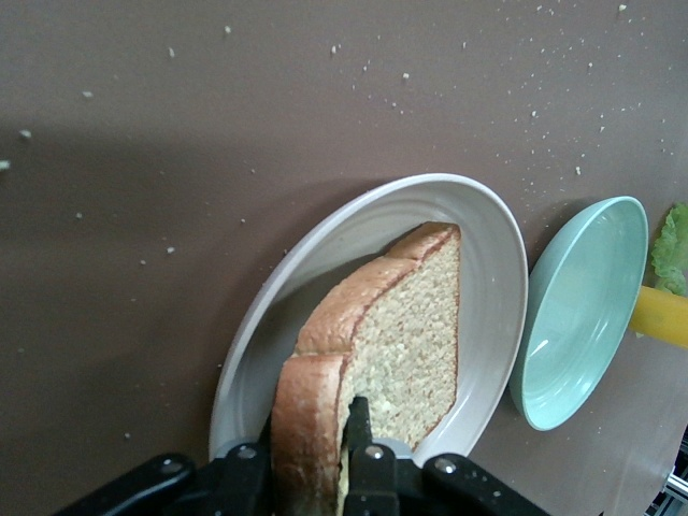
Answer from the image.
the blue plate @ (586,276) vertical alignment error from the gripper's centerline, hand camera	up by 3.2 cm
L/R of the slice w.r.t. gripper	right
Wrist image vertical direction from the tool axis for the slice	up
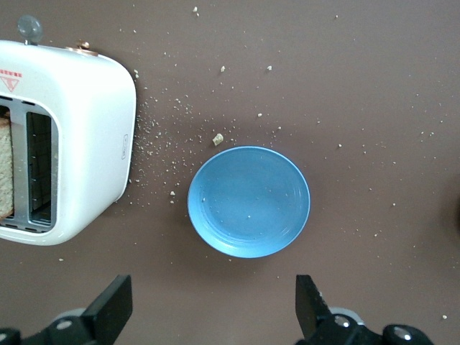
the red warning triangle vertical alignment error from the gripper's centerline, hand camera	up by 14.1 cm
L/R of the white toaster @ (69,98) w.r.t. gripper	left
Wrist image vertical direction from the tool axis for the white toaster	up
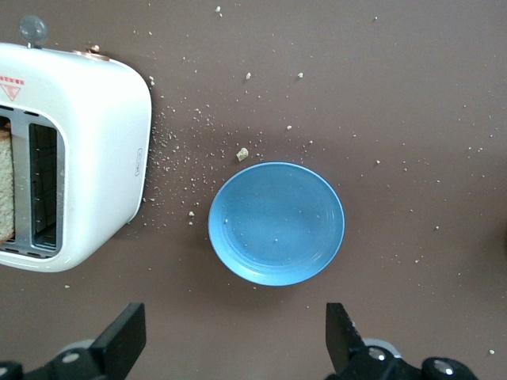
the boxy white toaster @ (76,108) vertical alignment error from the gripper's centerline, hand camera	up by 12.7 cm
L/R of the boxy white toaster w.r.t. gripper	left
